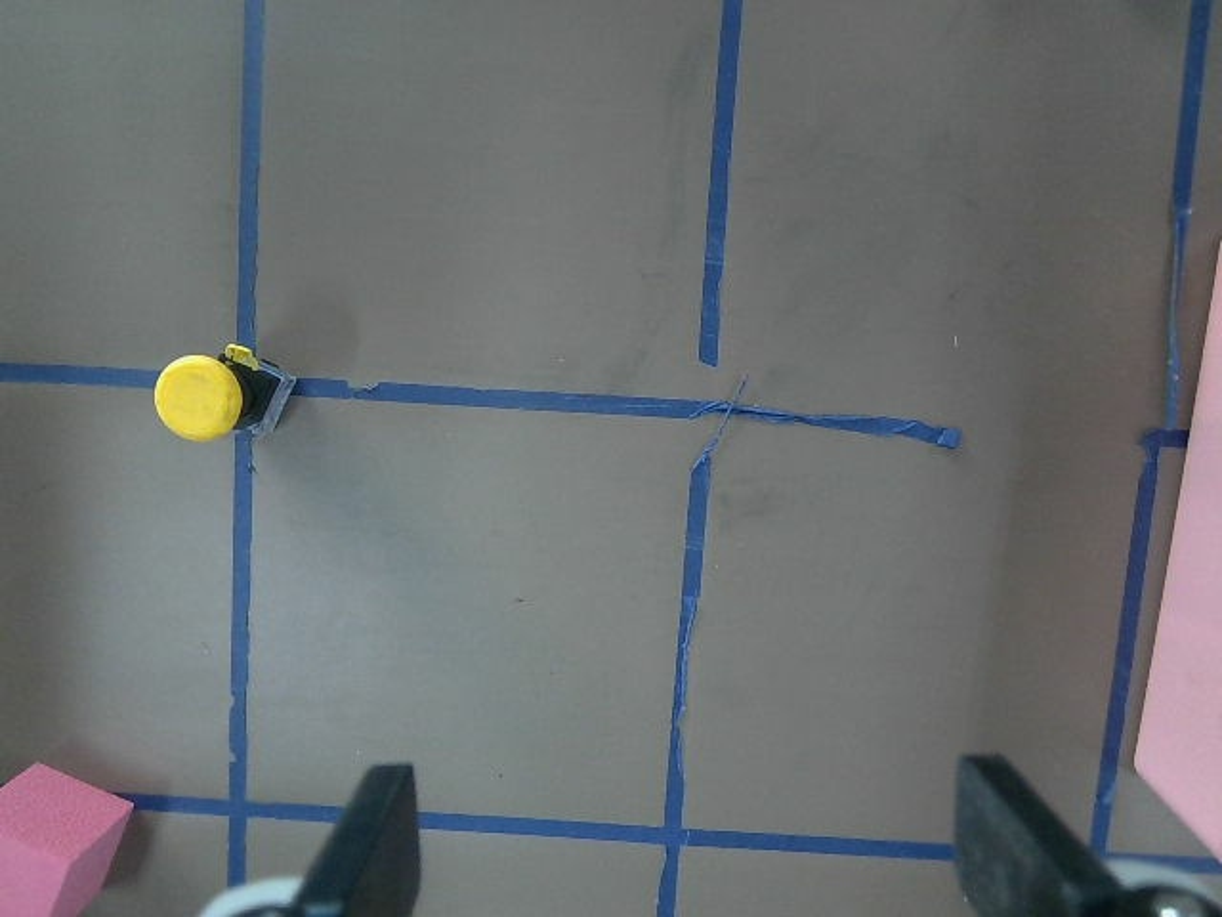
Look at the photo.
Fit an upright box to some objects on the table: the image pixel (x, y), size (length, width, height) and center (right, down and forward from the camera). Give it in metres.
- yellow and black bottle: [197, 398], [0.041, 0.037, 0.077], [-0.182, -0.033, 0.431] m

